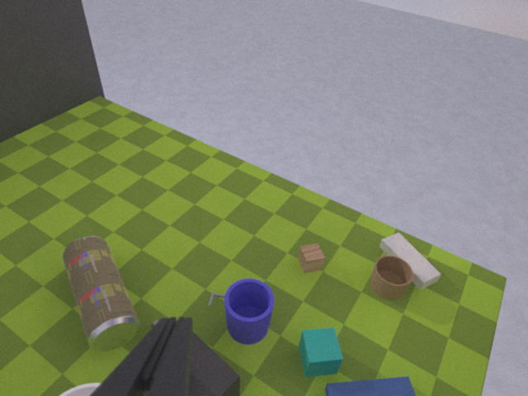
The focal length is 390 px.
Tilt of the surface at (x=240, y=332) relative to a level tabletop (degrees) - 87 degrees
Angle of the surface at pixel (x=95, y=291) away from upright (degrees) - 82 degrees
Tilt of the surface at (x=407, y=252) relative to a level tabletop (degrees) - 0 degrees
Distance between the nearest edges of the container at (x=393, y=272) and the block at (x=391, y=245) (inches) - 0.4 inches
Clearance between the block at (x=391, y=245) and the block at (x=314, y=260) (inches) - 3.8 inches
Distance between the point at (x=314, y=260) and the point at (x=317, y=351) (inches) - 5.0 inches
